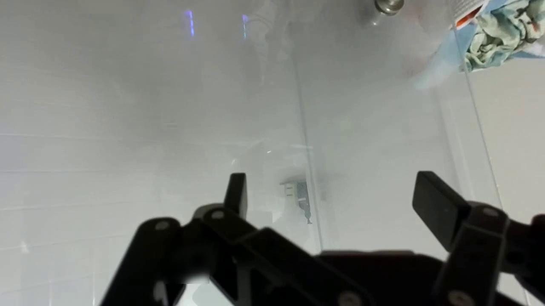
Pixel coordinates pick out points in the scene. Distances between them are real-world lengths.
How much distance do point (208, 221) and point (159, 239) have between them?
0.69 inches

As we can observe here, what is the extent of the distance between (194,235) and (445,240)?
10.5 centimetres

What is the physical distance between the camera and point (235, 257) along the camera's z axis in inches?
3.82

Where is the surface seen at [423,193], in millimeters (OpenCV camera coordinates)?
(74, 20, 155)

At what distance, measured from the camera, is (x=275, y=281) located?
0.082 meters

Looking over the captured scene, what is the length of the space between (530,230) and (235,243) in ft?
0.346

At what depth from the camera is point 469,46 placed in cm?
72.8

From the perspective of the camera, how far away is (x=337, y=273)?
0.077m

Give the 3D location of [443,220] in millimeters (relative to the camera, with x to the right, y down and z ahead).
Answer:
(74, 29, 136)

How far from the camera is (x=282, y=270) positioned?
8.1 cm

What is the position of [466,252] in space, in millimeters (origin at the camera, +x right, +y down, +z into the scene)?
(54, 28, 88)

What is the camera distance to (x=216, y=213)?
11.6 cm

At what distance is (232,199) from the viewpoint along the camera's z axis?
130mm

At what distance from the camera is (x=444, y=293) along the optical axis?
0.235ft

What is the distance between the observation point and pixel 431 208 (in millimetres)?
145

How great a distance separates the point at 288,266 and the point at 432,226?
95mm

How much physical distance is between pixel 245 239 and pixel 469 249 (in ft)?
0.213

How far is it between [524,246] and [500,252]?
3.4 cm
